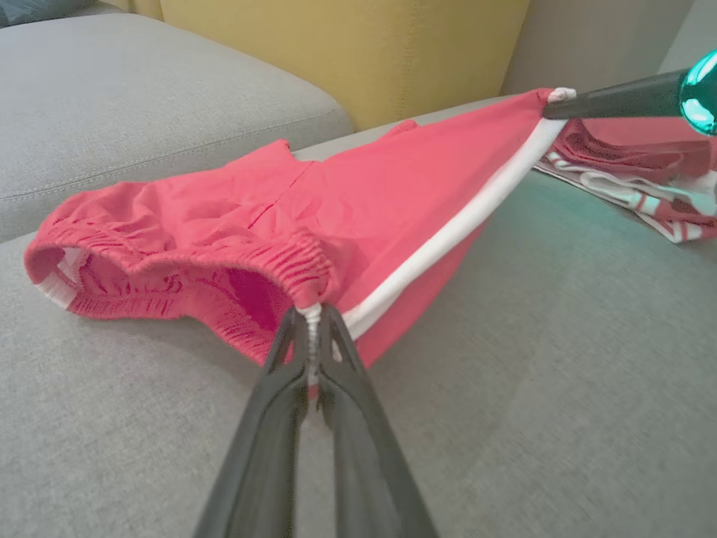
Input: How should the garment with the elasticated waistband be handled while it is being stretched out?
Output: It should be held firmly by its edges and pulled gently, so that the elastic and seams are not strained.
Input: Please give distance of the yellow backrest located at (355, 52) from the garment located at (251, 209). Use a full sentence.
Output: Measured in 3D, the distance from the yellow backrest located at (355, 52) to the garment located at (251, 209) is 49.3cm.
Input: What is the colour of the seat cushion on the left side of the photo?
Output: The seat cushion is light grey.
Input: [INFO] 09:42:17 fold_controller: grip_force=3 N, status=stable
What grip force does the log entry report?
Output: The log entry reports a grip force of 3 N.
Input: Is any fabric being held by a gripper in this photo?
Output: Yes, a gripper is holding a piece of fabric.
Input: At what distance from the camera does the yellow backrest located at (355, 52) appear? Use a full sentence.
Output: Measured from the camera, the yellow backrest located at (355, 52) is 62.1cm away.
